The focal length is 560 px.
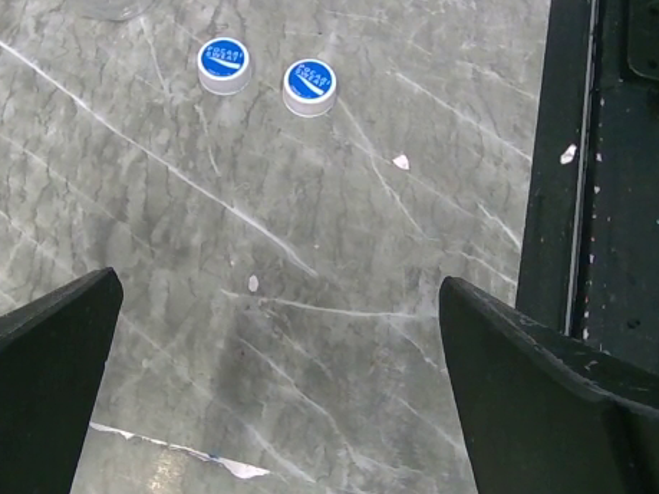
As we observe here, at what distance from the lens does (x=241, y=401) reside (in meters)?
0.269

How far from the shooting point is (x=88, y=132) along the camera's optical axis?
0.302 meters

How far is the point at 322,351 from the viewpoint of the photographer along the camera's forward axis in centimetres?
27.9

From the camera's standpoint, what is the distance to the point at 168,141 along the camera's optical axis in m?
0.305

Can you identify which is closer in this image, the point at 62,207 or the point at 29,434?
the point at 29,434

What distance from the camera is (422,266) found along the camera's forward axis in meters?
0.297

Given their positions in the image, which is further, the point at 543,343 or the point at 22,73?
the point at 22,73

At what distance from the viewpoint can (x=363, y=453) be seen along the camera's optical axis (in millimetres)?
267

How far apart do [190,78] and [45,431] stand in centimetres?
25.1

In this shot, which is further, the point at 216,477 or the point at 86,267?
the point at 86,267

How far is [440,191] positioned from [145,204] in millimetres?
159

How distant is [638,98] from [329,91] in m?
0.186

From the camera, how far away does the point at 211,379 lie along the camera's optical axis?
0.887 ft

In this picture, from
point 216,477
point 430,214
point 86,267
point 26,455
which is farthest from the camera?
point 430,214

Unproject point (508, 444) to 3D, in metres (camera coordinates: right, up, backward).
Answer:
(0.034, -0.037, -0.109)

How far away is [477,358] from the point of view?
0.126m

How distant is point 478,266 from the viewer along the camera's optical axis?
299 millimetres

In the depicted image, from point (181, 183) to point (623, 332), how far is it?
242mm

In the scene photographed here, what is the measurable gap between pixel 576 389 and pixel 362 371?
0.201 m

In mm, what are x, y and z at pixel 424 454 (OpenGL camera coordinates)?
(44, -97, -270)

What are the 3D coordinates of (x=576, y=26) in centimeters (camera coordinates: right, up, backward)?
(15.7, 14.1, -35.8)

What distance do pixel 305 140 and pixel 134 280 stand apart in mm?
119

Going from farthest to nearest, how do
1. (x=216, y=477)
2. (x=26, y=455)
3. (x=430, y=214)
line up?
(x=430, y=214) > (x=216, y=477) > (x=26, y=455)
